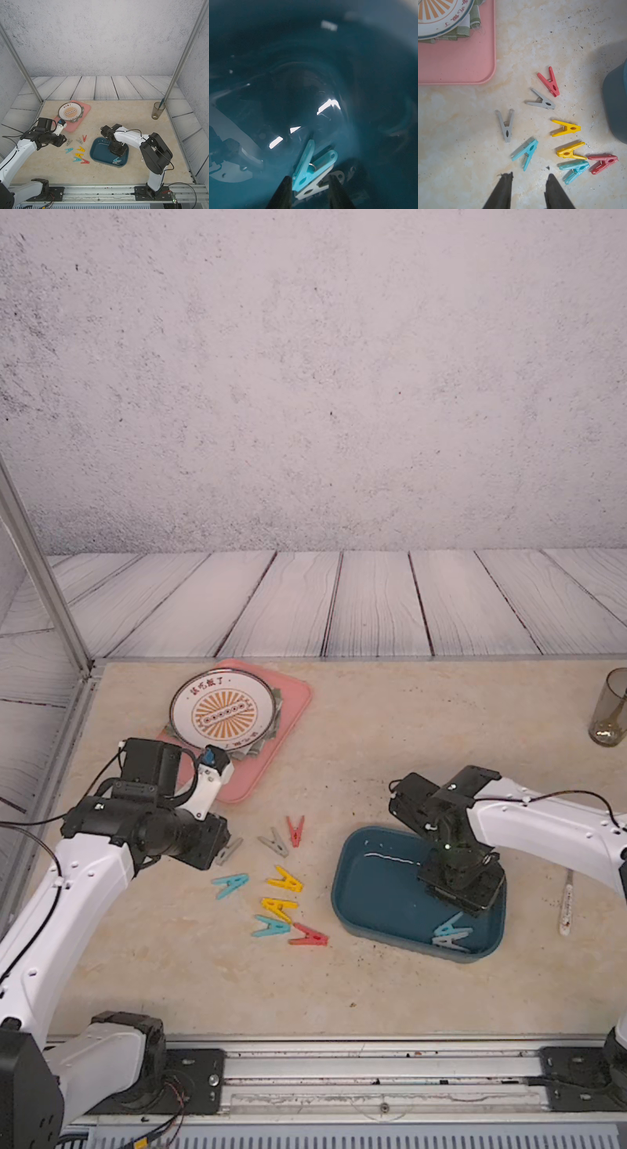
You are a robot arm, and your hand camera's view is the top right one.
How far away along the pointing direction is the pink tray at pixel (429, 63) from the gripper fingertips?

Something like 6.6 inches.

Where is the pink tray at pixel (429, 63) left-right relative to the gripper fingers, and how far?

Estimate: 6.9 inches left.

